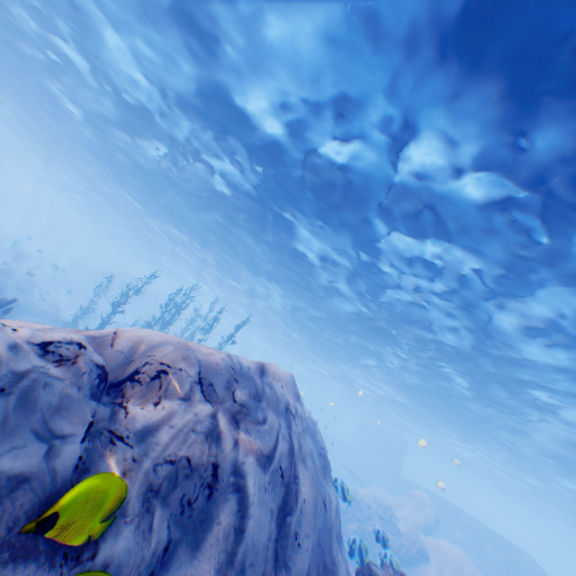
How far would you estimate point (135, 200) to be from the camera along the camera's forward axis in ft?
84.7

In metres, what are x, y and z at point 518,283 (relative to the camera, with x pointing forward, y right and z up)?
(9.95, 7.98, 0.14)

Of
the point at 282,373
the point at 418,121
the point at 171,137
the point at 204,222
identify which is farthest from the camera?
the point at 204,222

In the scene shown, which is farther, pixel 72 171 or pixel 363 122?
pixel 72 171

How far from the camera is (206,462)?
123 inches

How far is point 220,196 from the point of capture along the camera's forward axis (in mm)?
16625

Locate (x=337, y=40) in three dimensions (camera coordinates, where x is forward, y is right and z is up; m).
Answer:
(7.00, 1.19, 6.01)

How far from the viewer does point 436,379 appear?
21.2m

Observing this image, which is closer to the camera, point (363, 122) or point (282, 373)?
point (282, 373)

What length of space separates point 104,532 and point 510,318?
14.0 metres

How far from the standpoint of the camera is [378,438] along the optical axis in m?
41.9

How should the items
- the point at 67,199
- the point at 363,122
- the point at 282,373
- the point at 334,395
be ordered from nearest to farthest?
the point at 282,373 < the point at 363,122 < the point at 67,199 < the point at 334,395

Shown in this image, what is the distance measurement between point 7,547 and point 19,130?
3967 cm

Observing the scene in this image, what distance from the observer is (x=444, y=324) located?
14.6 m

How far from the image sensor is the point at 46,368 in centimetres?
242

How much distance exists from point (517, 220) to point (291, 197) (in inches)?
327

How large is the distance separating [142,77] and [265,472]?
14987 mm

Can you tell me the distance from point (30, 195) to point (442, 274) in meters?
86.7

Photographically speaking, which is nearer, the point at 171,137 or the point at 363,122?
the point at 363,122

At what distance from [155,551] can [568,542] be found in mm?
75641

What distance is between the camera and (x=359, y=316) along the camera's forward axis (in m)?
19.5

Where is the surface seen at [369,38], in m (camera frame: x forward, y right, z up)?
(6.61, 1.87, 5.73)

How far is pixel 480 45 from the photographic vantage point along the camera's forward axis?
18.7 feet
